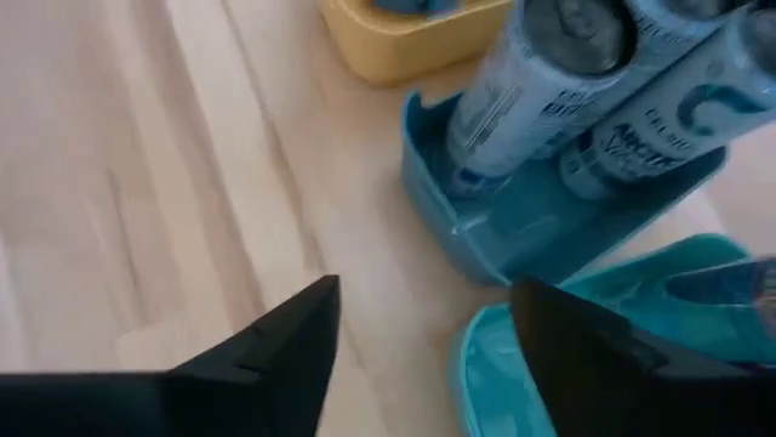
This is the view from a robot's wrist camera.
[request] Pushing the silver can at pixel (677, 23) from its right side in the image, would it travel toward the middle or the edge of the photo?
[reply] the middle
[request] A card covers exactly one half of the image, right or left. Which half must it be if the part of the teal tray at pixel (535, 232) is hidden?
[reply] right
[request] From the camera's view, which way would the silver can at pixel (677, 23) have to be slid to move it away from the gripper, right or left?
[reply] right
